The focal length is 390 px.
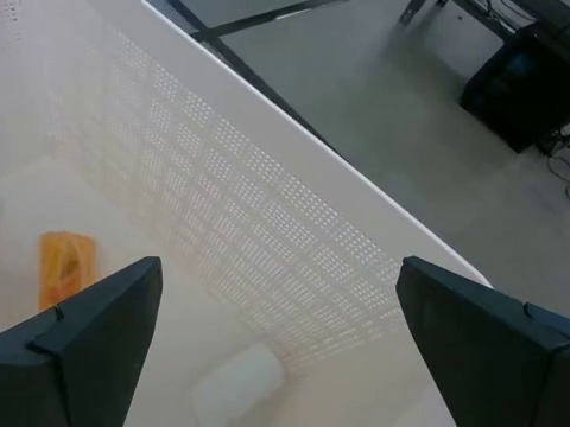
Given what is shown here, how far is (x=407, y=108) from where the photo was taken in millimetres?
2117

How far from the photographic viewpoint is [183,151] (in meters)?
0.254

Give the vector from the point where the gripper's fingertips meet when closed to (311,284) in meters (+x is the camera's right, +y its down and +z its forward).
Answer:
(0.015, 0.027, 0.142)

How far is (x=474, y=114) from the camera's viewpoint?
2292mm

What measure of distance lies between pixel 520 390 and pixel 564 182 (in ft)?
8.743

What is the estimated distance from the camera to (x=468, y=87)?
226.8 centimetres

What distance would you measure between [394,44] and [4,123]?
247.7 cm

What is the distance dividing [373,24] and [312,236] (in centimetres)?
258.5

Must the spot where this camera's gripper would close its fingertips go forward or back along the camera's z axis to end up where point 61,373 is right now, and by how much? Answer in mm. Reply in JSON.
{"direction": "back", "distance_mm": 54}

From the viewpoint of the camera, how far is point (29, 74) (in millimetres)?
298

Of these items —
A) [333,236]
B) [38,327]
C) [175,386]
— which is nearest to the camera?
[38,327]

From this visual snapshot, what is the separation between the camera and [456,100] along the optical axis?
2.316 metres

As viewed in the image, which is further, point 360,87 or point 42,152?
point 360,87

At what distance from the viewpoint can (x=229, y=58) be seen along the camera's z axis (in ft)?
5.998

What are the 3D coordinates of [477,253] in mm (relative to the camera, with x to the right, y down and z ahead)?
(837, 173, 1753)

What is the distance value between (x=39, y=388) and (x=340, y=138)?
6.006ft

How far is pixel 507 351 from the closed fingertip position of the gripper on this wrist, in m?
0.054

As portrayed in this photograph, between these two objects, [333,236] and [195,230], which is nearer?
[333,236]

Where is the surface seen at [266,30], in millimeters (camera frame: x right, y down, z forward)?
(-101, -976, 2044)

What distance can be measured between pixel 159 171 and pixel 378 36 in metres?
2.448

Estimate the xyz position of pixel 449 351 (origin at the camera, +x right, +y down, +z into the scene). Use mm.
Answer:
(36, 31, 88)

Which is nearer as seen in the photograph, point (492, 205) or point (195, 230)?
point (195, 230)

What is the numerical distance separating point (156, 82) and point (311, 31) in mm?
2173

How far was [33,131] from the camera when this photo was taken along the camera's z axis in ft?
1.108

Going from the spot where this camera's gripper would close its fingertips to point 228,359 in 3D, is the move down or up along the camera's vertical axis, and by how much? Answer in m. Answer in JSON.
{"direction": "down", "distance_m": 0.103}

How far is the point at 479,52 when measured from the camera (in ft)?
8.842

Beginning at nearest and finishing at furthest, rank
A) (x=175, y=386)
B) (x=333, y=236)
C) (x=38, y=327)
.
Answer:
(x=38, y=327) < (x=333, y=236) < (x=175, y=386)
